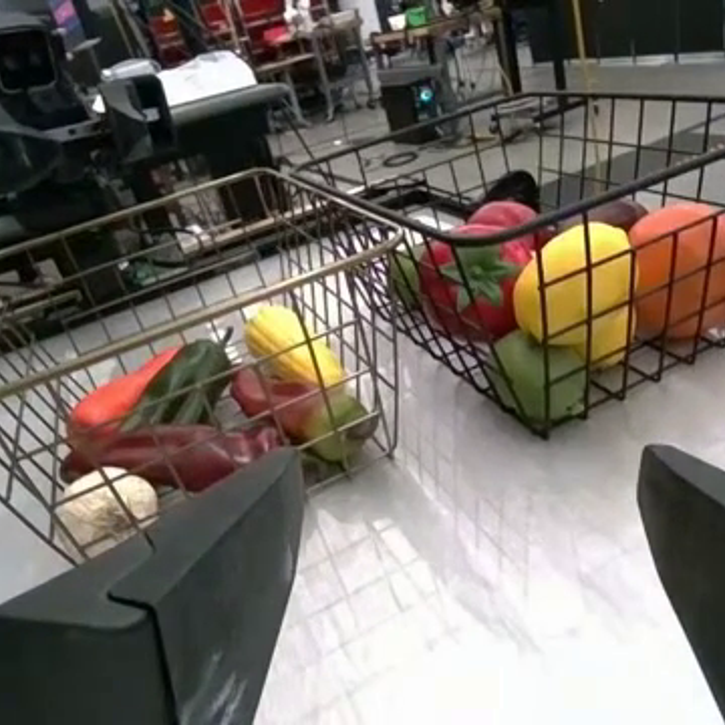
Q1. Which of the yellow fruit at (560, 278) or the yellow corn cob is nearest the gripper's fingertips?
A1. The yellow fruit is nearer.

